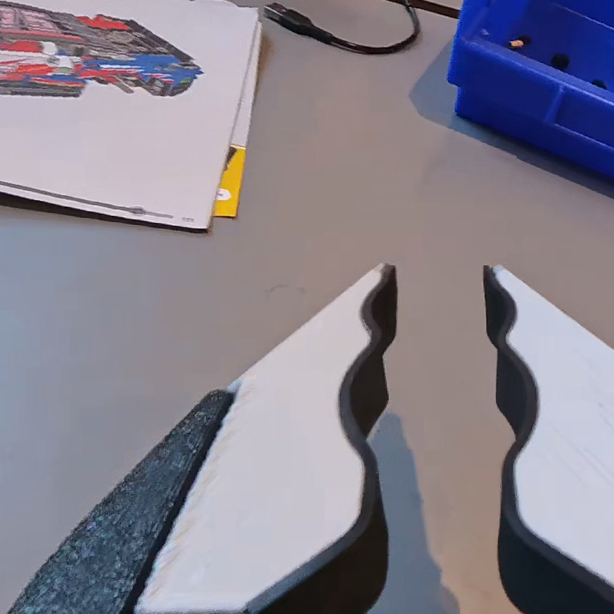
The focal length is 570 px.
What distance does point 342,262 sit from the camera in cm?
25.5

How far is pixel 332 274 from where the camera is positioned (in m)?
0.250

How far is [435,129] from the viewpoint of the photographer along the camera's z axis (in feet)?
1.102

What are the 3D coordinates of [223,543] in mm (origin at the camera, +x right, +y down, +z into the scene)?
(-9, 29, 73)

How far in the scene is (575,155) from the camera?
319 mm

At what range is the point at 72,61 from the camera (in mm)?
325

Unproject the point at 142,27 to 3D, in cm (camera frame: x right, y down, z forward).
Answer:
(-8.2, -15.4, 35.7)

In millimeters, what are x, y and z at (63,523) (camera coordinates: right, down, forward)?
(-63, 61, 177)

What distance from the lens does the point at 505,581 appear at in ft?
0.236

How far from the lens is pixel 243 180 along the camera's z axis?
28.5cm

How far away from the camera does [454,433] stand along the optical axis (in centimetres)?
20.1

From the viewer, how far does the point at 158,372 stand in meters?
0.211
